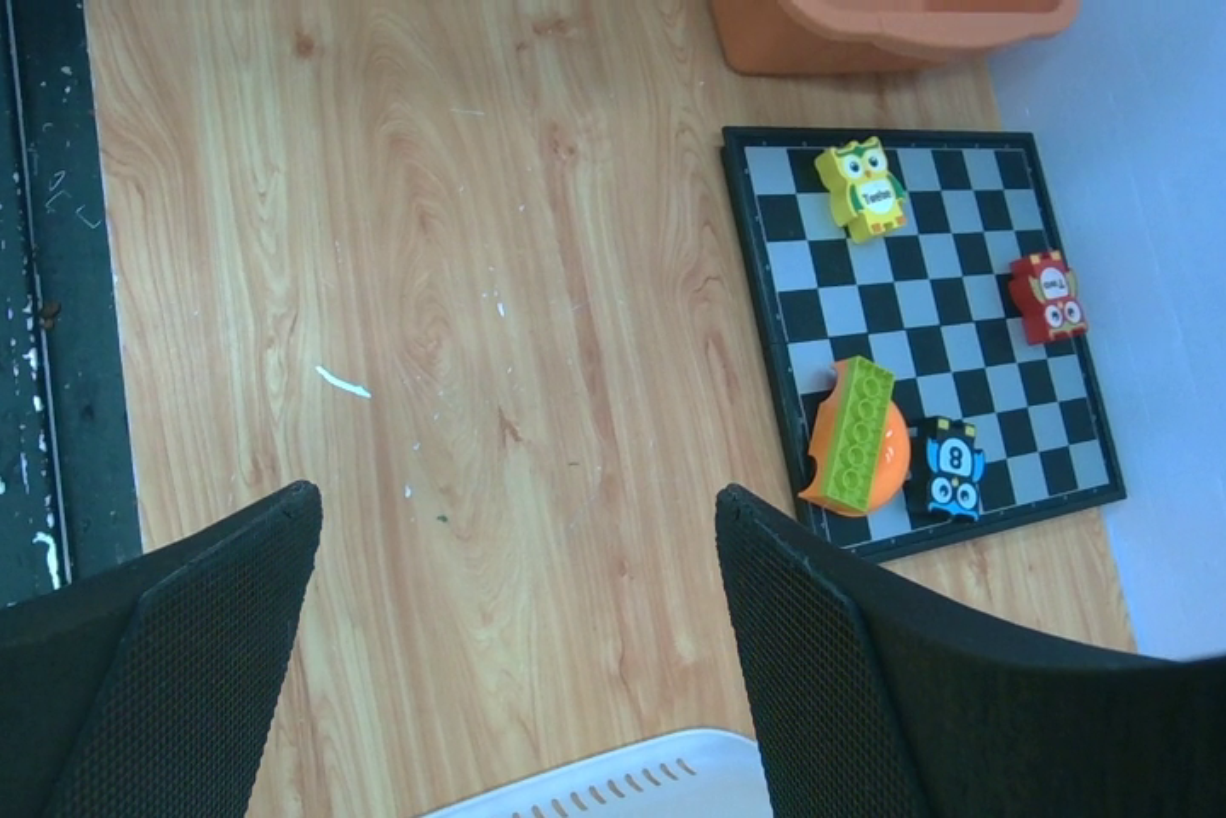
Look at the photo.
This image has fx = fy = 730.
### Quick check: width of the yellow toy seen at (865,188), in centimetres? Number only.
5

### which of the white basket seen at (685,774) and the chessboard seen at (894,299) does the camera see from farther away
chessboard

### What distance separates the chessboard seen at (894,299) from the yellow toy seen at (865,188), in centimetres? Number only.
8

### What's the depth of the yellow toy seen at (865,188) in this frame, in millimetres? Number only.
523

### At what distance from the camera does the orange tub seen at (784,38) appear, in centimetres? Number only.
49

